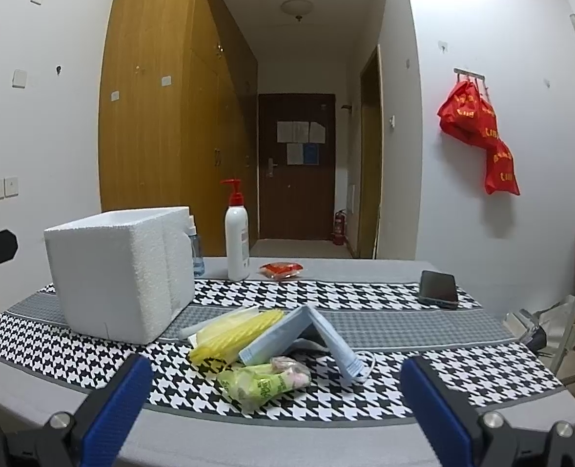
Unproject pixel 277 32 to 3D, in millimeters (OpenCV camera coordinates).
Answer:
(-91, -2301, 2851)

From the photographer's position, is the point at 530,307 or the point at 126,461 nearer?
the point at 126,461

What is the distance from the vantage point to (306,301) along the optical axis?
1.620ft

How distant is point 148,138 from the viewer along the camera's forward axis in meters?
1.536

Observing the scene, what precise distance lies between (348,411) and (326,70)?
14.050 feet

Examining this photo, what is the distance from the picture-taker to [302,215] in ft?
13.623

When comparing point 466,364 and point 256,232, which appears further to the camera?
point 256,232

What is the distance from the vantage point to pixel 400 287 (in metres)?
0.555

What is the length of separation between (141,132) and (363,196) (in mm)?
2157

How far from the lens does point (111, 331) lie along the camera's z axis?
34.0 cm

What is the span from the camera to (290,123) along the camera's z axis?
3914mm

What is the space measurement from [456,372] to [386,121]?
6.634 feet

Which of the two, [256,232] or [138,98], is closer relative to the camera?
[138,98]

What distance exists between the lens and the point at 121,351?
327 mm

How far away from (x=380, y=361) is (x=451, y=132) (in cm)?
136.5

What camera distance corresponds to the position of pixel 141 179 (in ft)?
5.209

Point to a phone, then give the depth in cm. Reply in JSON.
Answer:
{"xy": [438, 289], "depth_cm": 51.3}

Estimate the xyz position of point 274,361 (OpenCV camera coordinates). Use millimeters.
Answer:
(-12, 126, 276)
